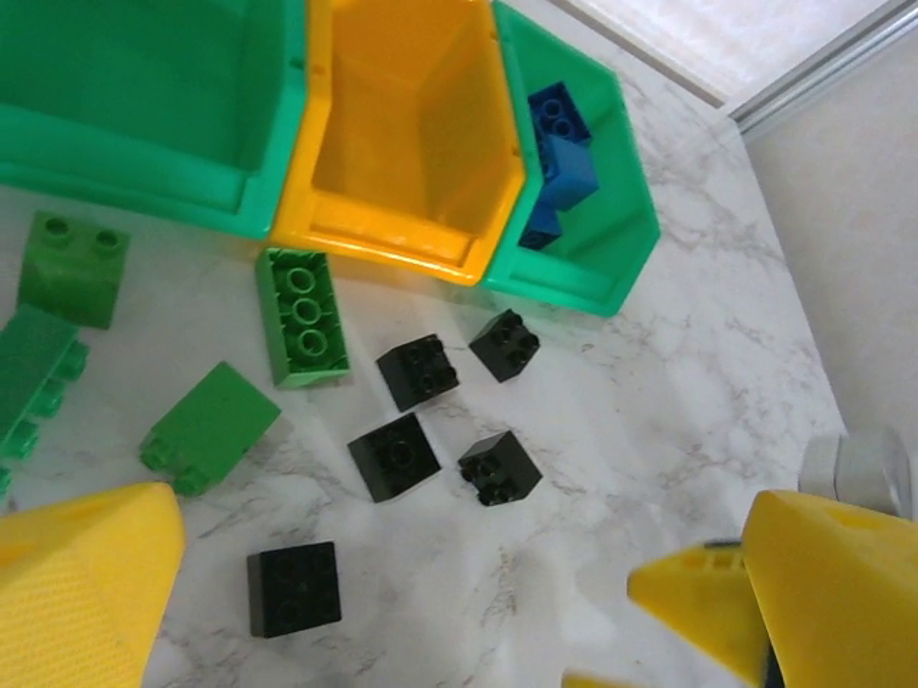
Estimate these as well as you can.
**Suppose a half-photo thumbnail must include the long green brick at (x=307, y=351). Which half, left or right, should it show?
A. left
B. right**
A. left

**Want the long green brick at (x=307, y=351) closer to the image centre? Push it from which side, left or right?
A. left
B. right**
A. left

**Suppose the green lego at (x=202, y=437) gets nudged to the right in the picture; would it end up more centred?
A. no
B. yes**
B. yes

